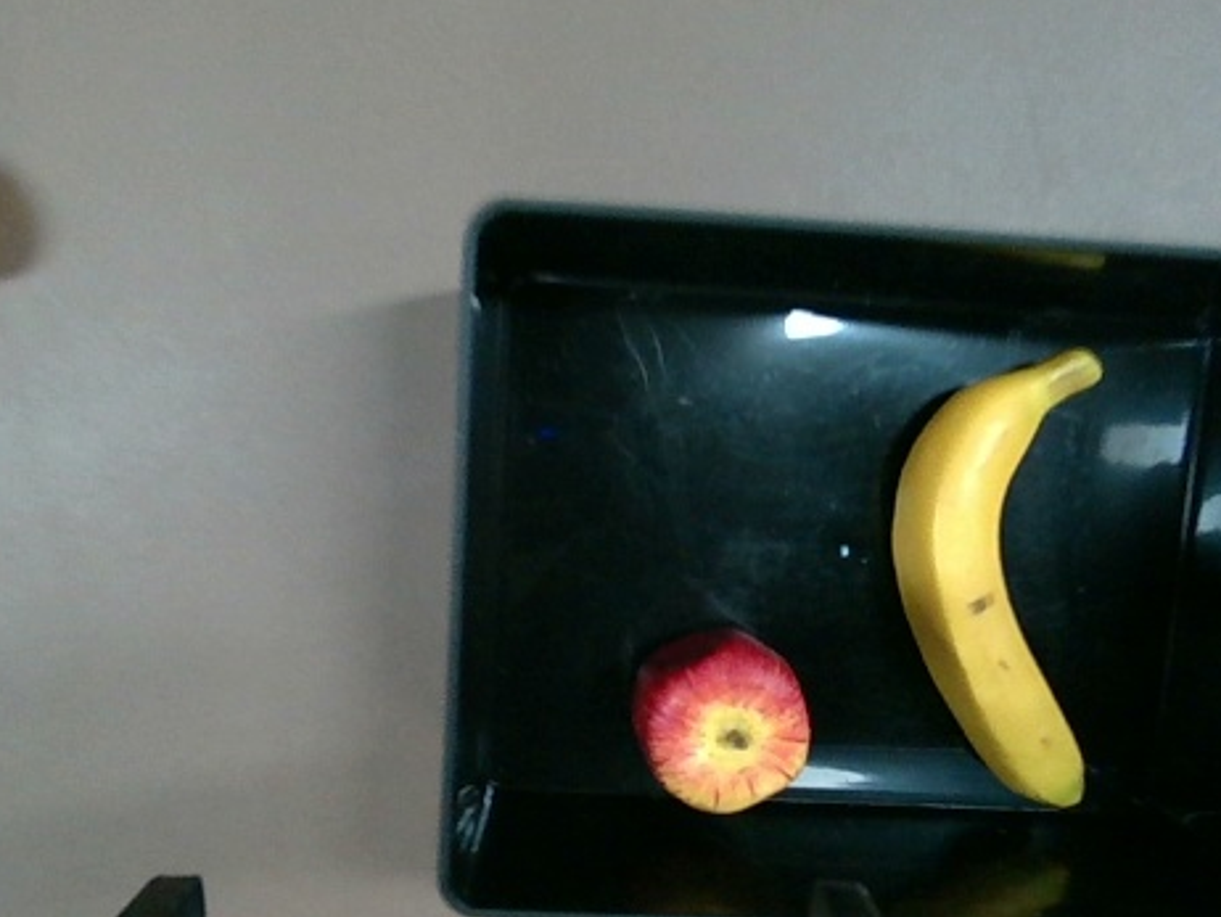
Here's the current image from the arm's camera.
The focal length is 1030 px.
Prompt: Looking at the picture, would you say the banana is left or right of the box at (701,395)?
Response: right

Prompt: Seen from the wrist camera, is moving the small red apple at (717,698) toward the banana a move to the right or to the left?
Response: right

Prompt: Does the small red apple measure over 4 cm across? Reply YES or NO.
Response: YES

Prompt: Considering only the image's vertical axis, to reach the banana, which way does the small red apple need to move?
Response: up

